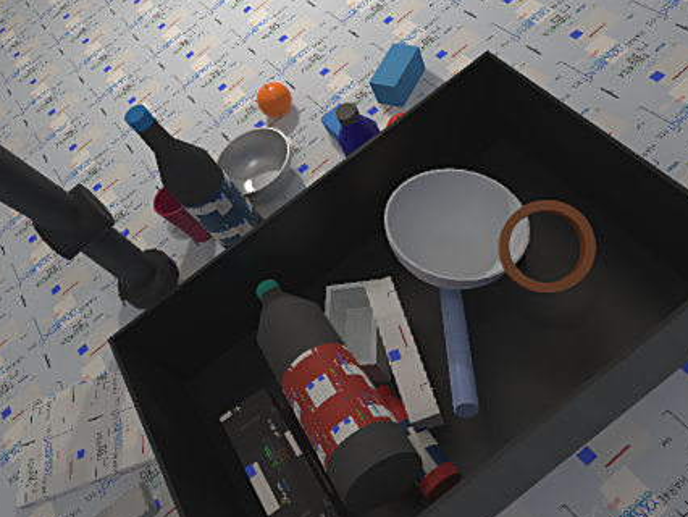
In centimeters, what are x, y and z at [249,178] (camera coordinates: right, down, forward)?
(-15.9, -13.5, 109.3)

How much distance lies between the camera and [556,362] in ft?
2.53

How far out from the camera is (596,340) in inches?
30.19

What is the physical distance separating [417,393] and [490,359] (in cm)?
13.1

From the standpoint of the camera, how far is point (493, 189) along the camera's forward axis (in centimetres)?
78.1

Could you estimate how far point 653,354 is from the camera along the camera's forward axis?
2.053 ft

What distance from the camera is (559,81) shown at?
0.97 metres

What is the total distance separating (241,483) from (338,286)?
27.9 centimetres

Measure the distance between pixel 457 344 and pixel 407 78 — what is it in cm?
51.7

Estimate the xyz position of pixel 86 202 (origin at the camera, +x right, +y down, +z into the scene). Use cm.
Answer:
(-34.3, -7.5, 86.8)

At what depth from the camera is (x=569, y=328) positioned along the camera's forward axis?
78.4cm

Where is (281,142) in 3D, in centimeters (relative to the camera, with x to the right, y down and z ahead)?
(-10.2, -19.0, 106.7)

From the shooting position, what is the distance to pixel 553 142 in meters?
0.82

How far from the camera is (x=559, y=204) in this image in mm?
672

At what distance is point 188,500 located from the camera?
69.0cm

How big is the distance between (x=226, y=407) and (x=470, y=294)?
365 mm

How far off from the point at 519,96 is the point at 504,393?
1.214ft
